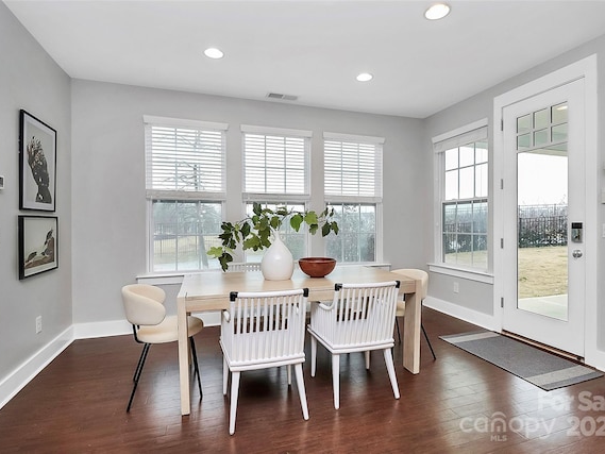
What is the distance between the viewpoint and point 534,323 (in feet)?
10.8

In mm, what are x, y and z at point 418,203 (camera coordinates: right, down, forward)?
(1739, -350, 4928)

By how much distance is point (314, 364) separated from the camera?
2.66m

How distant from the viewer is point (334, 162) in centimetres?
453

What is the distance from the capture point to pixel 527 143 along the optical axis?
3355 mm

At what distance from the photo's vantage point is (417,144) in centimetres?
492

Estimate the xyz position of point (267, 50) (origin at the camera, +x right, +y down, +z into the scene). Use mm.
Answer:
(-313, -1579, 2962)

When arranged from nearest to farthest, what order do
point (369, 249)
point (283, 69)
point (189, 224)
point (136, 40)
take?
point (136, 40)
point (283, 69)
point (189, 224)
point (369, 249)

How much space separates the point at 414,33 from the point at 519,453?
2961 millimetres

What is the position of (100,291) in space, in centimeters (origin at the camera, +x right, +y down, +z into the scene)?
(-221, 71, 365)

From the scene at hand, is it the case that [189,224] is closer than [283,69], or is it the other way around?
[283,69]

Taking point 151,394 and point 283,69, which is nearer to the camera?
point 151,394

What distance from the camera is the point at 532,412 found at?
2134mm

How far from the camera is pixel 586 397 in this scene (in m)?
2.30

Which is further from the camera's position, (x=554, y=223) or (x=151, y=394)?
(x=554, y=223)

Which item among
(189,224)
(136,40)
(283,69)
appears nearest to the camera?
(136,40)

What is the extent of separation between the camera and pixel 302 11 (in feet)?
7.89

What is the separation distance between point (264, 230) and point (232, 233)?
1.01 meters

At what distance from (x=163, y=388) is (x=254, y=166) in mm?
2647

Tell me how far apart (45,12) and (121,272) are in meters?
2.44

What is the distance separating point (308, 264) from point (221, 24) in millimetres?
2016

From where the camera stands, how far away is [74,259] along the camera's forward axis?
11.7 ft

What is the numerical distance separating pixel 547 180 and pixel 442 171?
1.59m
